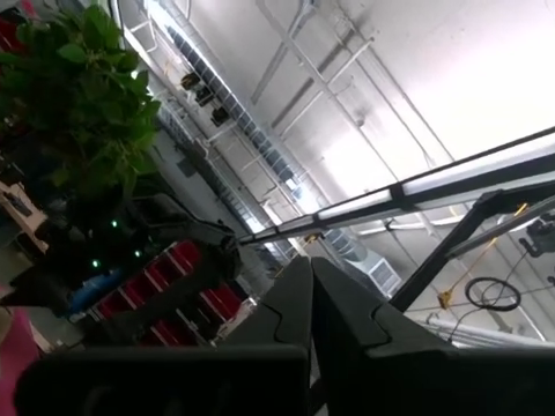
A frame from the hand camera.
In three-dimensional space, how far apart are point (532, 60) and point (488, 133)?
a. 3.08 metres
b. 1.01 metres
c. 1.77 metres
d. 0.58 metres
d
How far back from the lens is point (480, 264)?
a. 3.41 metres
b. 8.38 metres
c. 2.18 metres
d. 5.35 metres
a
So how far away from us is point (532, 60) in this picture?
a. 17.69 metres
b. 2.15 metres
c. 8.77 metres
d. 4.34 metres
b
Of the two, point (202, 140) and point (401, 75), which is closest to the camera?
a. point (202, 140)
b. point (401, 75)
b
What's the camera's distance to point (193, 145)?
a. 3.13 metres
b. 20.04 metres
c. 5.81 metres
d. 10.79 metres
c
